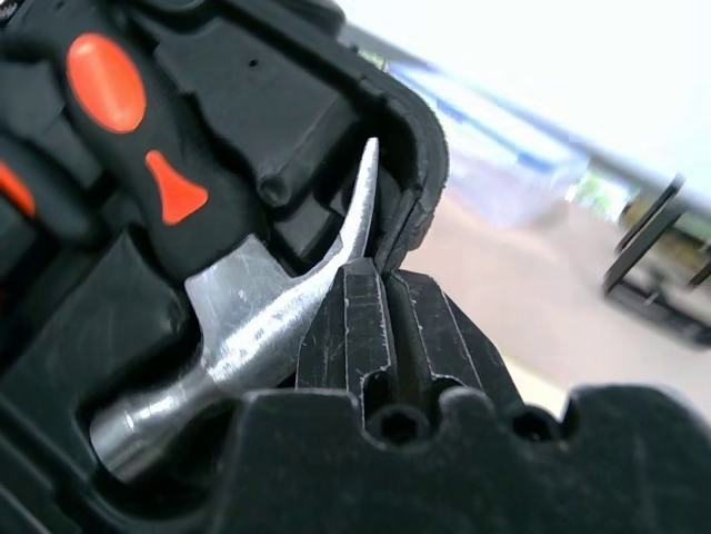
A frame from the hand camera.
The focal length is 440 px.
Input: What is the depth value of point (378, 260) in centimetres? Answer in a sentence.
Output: It's about 11.1 centimeters away.
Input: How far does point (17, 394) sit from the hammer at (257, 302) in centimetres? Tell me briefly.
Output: Around 7.3 centimeters, point to point.
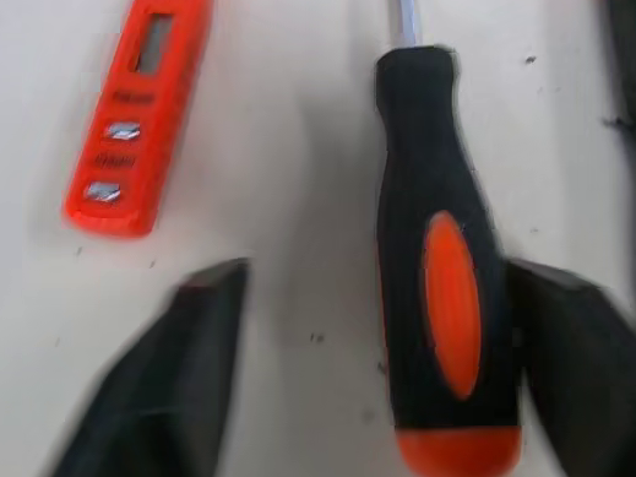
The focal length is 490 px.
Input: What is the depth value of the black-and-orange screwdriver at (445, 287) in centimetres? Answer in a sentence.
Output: It's about 8.5 centimeters away.
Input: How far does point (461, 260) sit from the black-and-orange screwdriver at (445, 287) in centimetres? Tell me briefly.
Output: Around 0.6 centimeters, point to point.
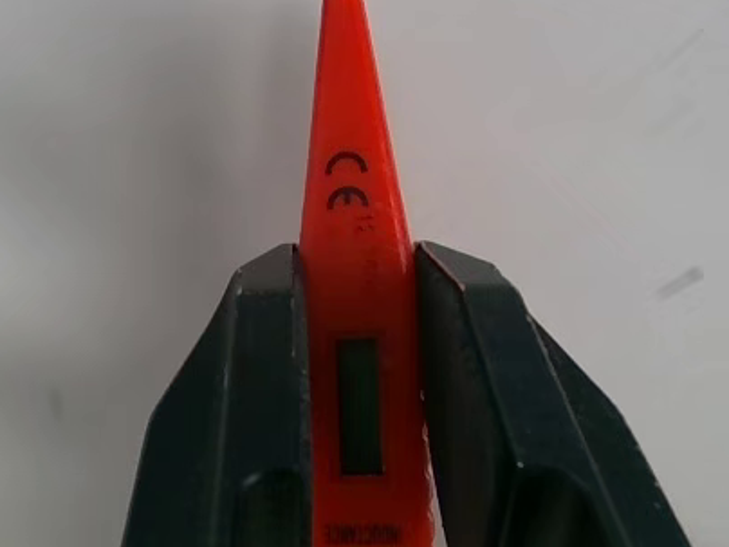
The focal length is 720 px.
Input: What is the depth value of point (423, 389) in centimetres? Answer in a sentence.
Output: It's about 9.0 centimeters away.
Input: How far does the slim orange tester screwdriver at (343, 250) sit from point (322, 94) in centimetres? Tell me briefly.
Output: Around 2.3 centimeters, point to point.
